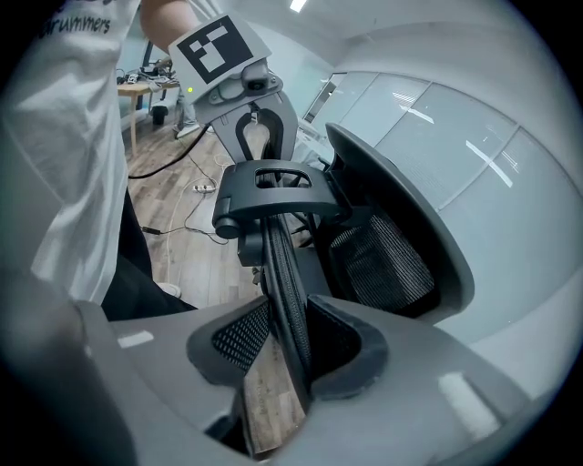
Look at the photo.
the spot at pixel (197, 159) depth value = 1.5 m
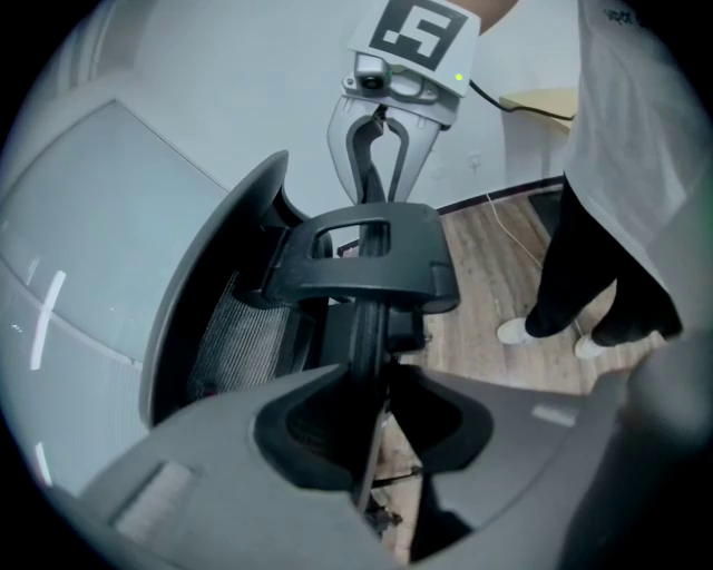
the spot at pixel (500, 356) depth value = 0.7 m
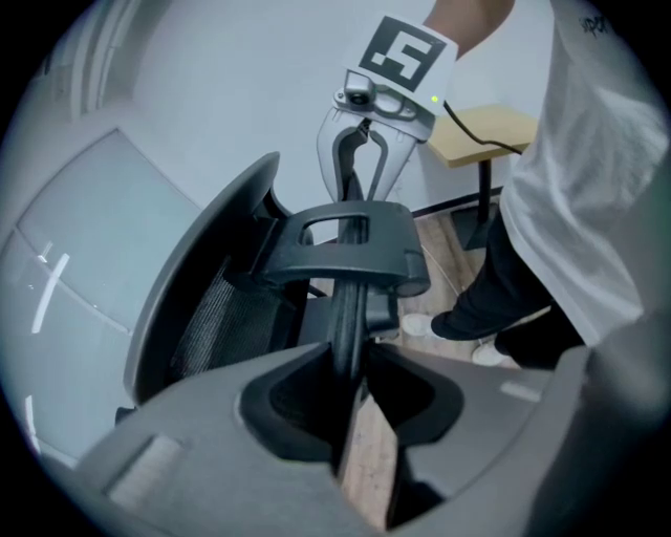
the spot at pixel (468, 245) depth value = 1.0 m
